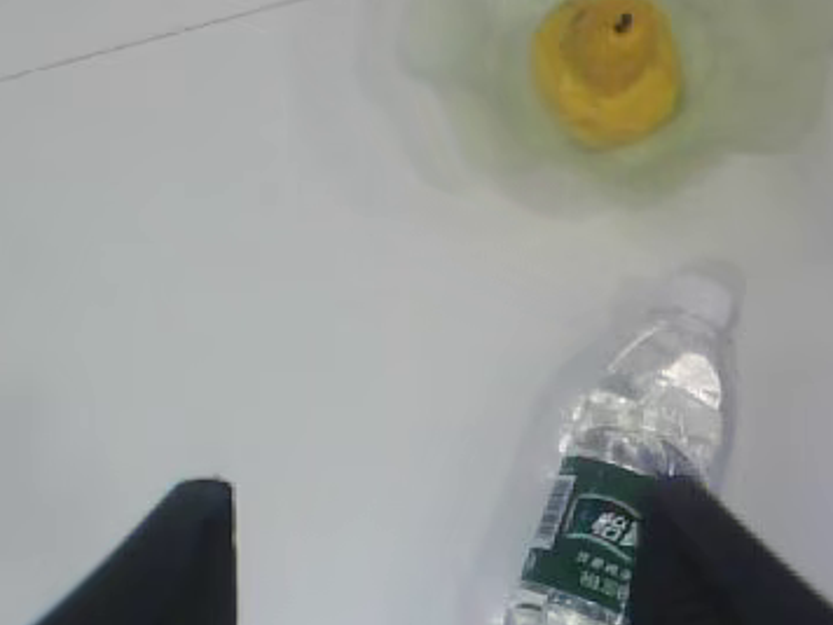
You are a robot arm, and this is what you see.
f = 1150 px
**Question:** How far must the arm move sideways so the gripper is aligned with the bottle? In cm, please.
**Answer:** right by 9.4 centimetres

**Question:** what's the forward distance to the bottle from the fingertips along the tool axis
In cm, please.
**Answer:** 31.5 centimetres

